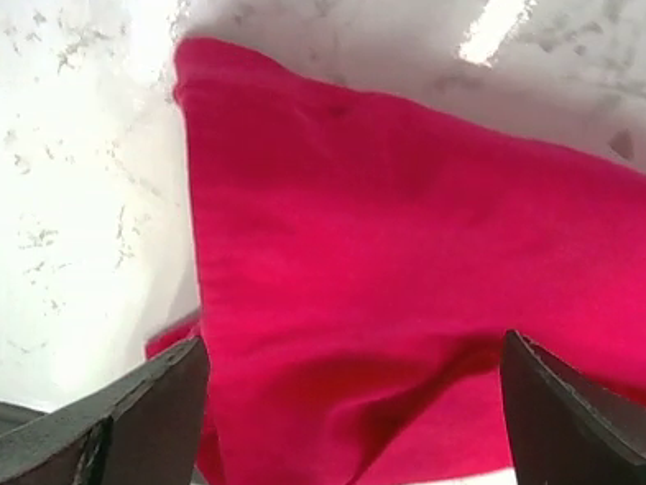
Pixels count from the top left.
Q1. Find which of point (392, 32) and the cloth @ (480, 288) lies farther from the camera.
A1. The cloth @ (480, 288).

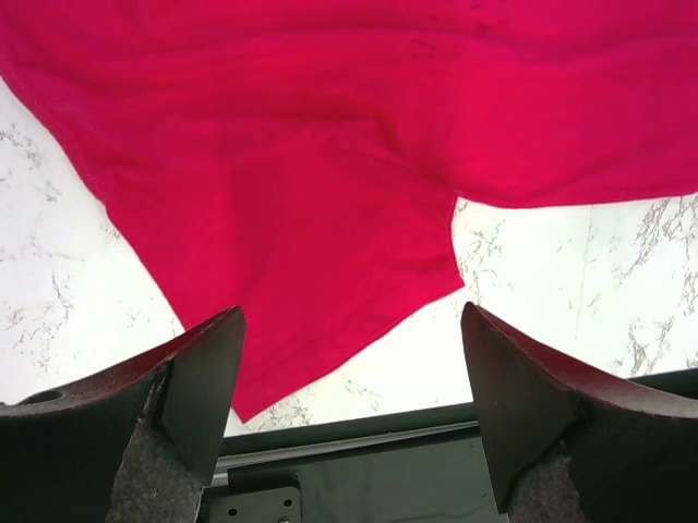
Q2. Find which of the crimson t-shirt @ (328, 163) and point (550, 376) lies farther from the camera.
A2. The crimson t-shirt @ (328, 163).

